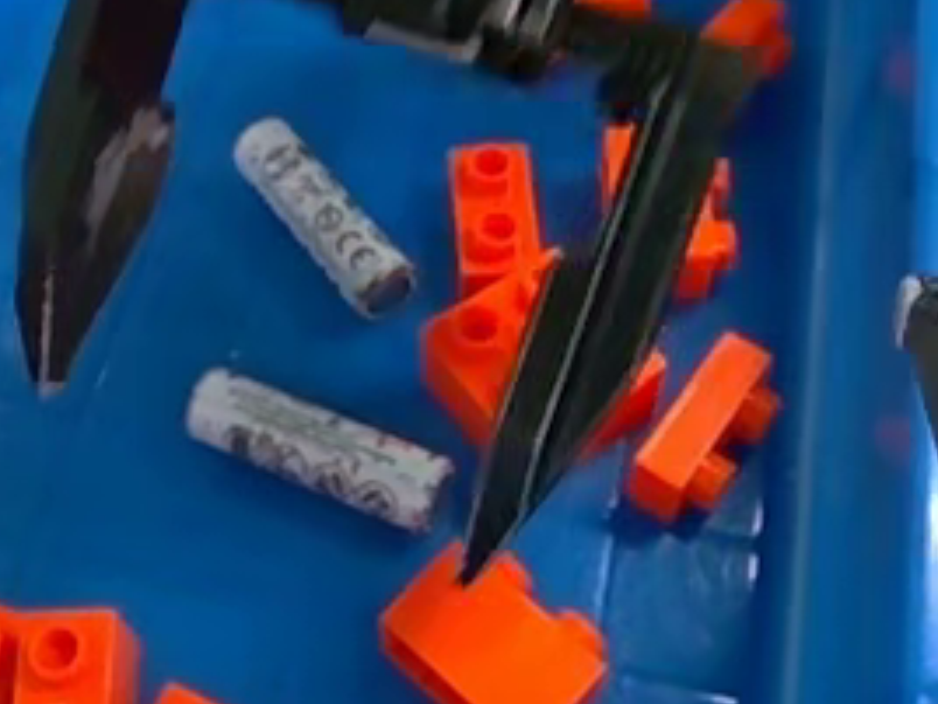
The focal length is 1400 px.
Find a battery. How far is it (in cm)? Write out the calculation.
Pixel: (250, 422)
Opposite edges: (191, 396), (440, 499)
Apparent span = √((440 − 191)² + (499 − 396)²) = 269 px
Real span ≈ 4.7 cm
Distance from the camera = focal length × real span / apparent span = 1400 × 4.7 / 269 = 24.5 cm
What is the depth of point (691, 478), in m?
0.23
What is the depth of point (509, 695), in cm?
20.4
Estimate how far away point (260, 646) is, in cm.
22.7
